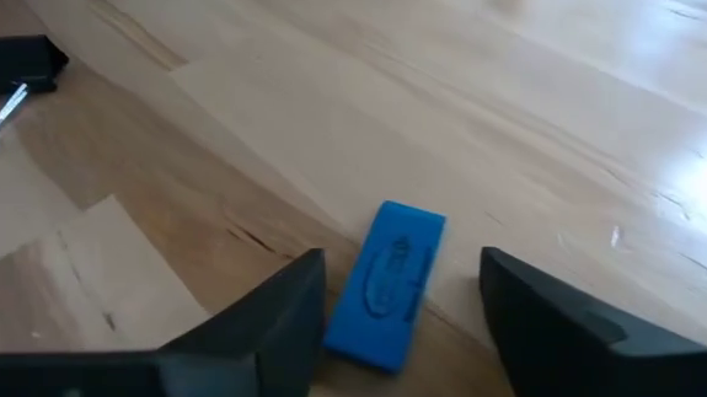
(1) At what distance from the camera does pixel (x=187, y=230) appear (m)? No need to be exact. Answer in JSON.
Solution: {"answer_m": 0.11}
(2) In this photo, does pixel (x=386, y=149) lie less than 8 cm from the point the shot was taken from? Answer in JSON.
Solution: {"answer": false}
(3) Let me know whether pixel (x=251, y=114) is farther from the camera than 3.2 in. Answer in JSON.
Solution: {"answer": true}
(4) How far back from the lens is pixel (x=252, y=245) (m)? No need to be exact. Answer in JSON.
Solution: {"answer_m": 0.10}
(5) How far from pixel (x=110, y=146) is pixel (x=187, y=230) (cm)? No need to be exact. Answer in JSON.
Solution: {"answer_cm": 4}
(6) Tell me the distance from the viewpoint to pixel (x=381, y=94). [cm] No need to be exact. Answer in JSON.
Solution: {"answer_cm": 14}
